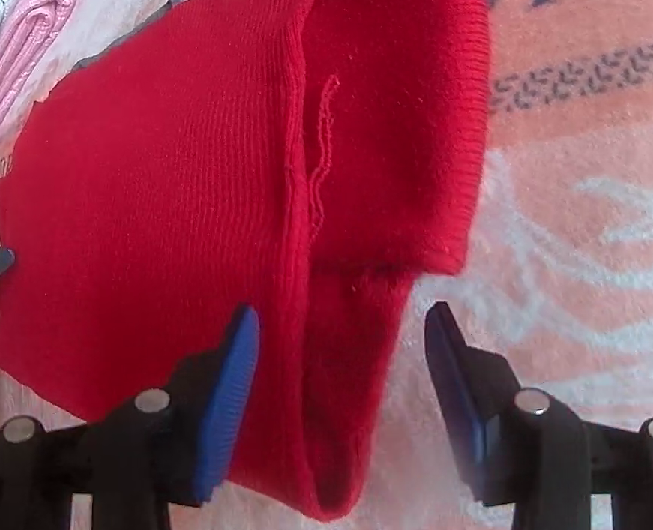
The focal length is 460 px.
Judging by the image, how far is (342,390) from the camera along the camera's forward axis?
156 mm

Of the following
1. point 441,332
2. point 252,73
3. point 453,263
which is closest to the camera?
point 441,332

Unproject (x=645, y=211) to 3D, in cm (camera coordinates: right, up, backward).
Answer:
(9.3, 1.2, -11.0)

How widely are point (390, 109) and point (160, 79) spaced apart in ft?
0.530

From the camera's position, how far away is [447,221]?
5.13 inches

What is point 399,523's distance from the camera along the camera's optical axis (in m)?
0.143

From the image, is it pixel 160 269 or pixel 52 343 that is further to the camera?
pixel 52 343

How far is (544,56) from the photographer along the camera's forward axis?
132mm

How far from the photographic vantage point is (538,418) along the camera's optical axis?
73 mm

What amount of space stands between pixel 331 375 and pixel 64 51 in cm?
48.7

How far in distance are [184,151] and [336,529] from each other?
0.179 meters

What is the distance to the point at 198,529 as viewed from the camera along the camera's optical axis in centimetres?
19.9

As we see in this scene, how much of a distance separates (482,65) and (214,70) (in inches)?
5.35

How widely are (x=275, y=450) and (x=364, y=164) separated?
0.108 metres

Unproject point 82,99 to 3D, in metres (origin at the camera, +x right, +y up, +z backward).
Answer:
(-0.195, 0.125, -0.310)

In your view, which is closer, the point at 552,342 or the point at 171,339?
the point at 552,342

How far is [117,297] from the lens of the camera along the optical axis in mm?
227

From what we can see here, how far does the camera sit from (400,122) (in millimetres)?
146

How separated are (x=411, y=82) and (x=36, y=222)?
318 mm

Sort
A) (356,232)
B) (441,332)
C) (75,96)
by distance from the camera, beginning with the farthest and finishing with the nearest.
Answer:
(75,96) → (356,232) → (441,332)

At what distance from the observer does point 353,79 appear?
0.163 metres

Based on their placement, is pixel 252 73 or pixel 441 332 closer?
pixel 441 332

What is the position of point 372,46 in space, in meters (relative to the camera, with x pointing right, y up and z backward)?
(0.017, 0.081, -0.158)
